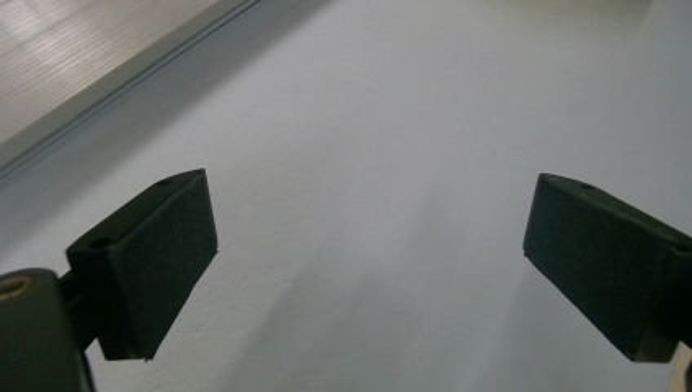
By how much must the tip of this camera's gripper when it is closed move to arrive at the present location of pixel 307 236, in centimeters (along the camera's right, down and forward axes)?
(-2.6, 1.0, 3.2)

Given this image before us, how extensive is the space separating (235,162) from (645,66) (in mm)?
219

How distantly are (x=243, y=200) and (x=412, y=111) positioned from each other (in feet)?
0.302

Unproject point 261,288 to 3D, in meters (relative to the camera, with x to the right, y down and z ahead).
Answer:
(-0.031, 0.035, 0.133)

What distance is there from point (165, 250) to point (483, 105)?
0.523ft

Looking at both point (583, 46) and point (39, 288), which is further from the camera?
point (583, 46)

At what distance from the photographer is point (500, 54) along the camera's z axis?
0.196 metres

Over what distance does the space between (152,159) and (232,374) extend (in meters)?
0.108

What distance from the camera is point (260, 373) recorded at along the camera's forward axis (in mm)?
118

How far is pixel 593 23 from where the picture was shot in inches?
8.11

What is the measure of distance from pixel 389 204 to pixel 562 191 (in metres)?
0.075

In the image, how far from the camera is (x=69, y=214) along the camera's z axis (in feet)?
0.510

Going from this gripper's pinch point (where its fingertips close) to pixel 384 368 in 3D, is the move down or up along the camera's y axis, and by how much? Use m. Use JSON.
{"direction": "down", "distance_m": 0.051}

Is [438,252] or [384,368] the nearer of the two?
[384,368]

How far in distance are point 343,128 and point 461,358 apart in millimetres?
111

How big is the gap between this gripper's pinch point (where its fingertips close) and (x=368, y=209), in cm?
3.7

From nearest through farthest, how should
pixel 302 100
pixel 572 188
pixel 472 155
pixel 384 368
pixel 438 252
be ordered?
1. pixel 572 188
2. pixel 384 368
3. pixel 438 252
4. pixel 472 155
5. pixel 302 100

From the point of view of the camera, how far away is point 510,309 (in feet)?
0.409

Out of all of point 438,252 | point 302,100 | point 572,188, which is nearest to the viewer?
point 572,188

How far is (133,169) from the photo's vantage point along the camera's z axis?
167mm

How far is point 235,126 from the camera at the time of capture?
17.8 cm

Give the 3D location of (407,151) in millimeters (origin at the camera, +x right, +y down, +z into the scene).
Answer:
(29, -21, 165)

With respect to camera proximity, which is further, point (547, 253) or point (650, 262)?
point (547, 253)

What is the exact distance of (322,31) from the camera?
0.216 m

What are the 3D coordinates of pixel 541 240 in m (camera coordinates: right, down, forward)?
(0.051, 0.012, 0.090)

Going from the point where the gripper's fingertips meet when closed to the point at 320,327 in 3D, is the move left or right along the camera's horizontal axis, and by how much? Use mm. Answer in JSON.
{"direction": "left", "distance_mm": 19}

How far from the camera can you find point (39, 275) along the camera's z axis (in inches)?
2.55
